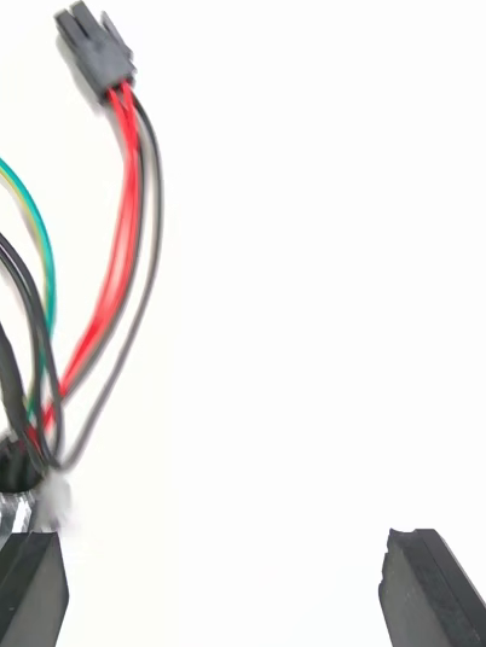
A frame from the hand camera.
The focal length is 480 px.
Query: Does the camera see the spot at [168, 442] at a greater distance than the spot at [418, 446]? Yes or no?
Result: no
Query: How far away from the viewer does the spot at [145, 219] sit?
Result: 15.7 centimeters
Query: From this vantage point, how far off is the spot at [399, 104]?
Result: 17.5 centimeters
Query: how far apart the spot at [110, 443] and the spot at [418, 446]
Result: 12.2 centimeters
